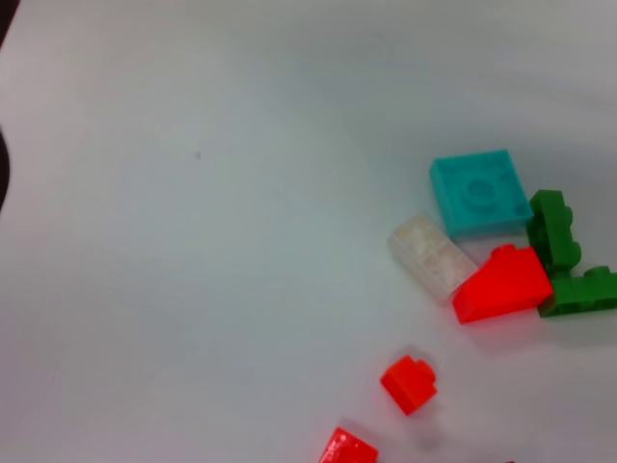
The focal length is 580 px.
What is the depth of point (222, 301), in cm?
21.5
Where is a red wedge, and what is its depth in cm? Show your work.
Position in the image: (501, 282)
Edges: (456, 290), (545, 271)
Size in pixels = √((545 - 456)² + (290 - 271)²) = 91 px
True size ≈ 3.3 cm
Distance = focal length · true size / size in pixels = 580 · 3.3 / 91 = 21.0 cm
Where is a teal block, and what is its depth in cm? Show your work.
Position in the image: (477, 193)
Edges: (436, 201), (522, 187)
Size in pixels = √((522 - 436)² + (201 - 187)²) = 87 px
True size ≈ 3.4 cm
Distance = focal length · true size / size in pixels = 580 · 3.4 / 87 = 22.7 cm
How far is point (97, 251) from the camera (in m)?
0.221
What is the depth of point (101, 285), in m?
0.215
